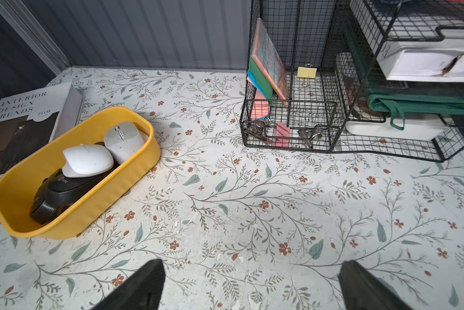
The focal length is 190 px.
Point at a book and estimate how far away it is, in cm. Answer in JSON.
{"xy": [264, 54], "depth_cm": 42.9}
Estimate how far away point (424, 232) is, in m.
0.307
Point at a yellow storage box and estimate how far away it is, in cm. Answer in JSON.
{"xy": [68, 224], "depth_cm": 29.3}
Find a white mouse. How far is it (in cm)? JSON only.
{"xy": [89, 159], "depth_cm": 31.0}
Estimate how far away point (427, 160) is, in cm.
38.0
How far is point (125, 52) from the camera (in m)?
0.602
